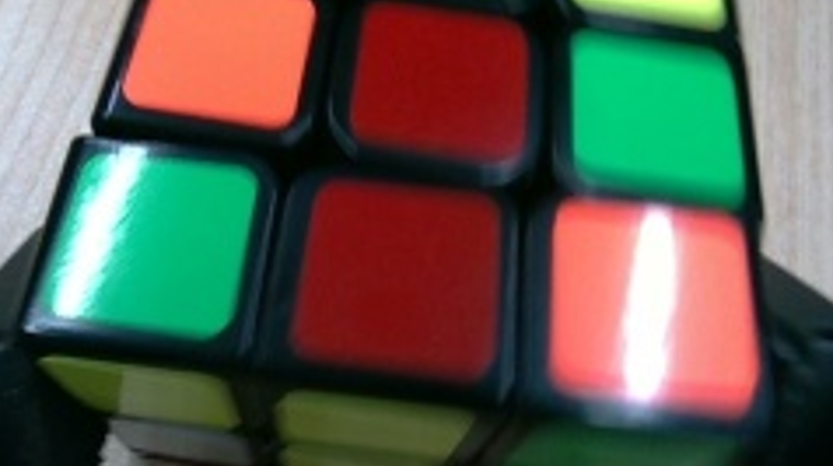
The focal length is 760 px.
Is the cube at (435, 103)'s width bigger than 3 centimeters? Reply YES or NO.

NO

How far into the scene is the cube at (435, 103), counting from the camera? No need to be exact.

Around 6 centimeters.

